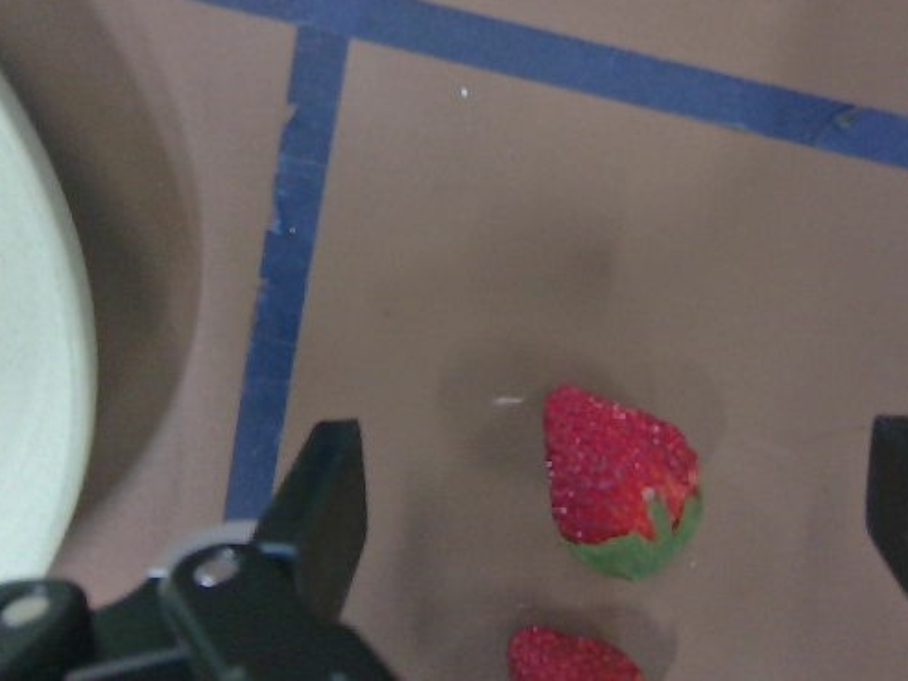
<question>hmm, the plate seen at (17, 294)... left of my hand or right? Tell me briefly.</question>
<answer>Left for the plate.</answer>
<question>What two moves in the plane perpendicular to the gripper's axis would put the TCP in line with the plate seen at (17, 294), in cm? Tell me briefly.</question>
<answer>Go 11.2 centimetres left and 2.7 centimetres up.</answer>
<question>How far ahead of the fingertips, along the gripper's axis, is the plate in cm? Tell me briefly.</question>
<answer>0.5 centimetres along the approach axis.</answer>
